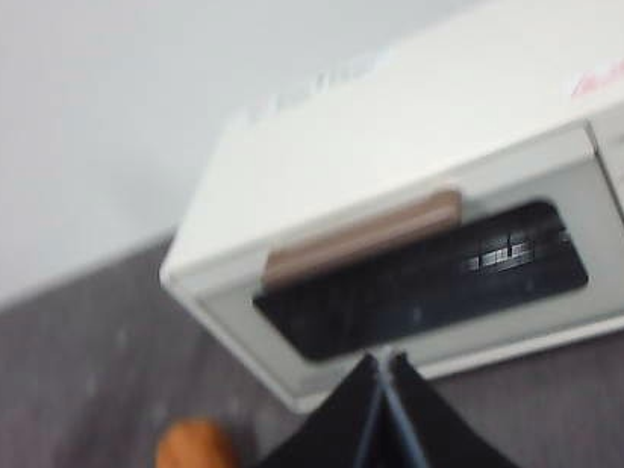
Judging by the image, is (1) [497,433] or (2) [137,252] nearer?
(1) [497,433]

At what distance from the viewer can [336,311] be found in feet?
1.597

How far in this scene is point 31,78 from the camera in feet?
2.814

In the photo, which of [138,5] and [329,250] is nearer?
[329,250]

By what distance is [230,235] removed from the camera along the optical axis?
460 mm

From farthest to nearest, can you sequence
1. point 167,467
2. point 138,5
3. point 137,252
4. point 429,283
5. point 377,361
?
point 137,252 → point 138,5 → point 167,467 → point 429,283 → point 377,361

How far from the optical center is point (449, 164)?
1.268 feet

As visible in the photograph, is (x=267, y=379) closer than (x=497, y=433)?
No

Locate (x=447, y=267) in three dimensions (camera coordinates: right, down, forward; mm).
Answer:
(90, 22, 447)

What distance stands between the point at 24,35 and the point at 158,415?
457 millimetres

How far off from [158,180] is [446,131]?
602 mm

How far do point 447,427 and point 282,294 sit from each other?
38.3cm

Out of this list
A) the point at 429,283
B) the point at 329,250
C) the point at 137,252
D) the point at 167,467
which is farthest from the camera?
the point at 137,252

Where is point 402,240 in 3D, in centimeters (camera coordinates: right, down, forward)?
(5.2, 0.4, 39.1)

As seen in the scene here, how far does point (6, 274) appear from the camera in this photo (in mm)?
1068

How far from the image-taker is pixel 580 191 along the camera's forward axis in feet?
1.269

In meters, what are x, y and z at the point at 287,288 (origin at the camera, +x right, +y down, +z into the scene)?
(-0.017, 0.038, 0.473)

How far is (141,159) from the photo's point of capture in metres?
0.922

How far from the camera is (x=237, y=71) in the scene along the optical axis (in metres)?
0.829

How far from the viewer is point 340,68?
1.880 ft

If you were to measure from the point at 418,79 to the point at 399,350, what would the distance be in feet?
0.655

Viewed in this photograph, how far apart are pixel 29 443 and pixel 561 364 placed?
1.938 ft

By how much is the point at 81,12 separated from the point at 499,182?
0.588 m
